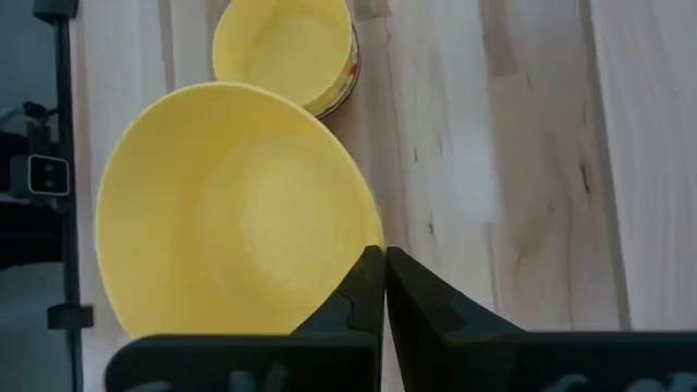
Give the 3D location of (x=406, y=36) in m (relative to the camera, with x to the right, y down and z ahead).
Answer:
(0.060, -0.176, 0.380)

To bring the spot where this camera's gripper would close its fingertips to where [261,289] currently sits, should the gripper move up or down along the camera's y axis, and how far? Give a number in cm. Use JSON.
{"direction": "down", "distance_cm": 2.4}

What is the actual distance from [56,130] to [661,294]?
0.61 m

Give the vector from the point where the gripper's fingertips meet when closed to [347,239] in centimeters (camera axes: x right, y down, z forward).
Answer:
(-1.2, -0.2, 4.2)

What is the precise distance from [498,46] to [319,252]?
0.32 metres

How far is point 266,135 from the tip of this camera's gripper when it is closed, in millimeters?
79

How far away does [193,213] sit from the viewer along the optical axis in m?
0.17

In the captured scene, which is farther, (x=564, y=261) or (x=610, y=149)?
(x=564, y=261)

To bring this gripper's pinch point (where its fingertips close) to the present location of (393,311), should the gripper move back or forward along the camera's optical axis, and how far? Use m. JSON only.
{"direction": "back", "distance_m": 0.019}

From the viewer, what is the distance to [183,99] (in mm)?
125

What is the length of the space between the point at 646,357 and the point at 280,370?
0.04m

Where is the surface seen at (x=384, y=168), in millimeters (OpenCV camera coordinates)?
(36, -33, 376)

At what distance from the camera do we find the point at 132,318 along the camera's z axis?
140 mm

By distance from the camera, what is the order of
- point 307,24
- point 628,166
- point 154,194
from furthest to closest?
point 307,24, point 628,166, point 154,194

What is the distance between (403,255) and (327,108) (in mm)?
226

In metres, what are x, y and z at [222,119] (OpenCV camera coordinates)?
(-0.050, -0.031, 0.138)

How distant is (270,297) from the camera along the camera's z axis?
0.17 metres

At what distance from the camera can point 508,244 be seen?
353 mm

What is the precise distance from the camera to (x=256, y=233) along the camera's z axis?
170 millimetres

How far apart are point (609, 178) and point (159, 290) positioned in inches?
11.19

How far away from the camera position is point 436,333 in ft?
0.20

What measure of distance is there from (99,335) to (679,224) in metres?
0.55

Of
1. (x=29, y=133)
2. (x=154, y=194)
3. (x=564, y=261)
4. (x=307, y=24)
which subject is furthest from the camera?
(x=29, y=133)

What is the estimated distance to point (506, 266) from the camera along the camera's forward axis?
0.35 meters

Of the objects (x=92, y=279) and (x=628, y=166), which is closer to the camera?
(x=628, y=166)

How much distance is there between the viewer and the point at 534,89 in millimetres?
357

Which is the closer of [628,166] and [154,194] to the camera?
[154,194]
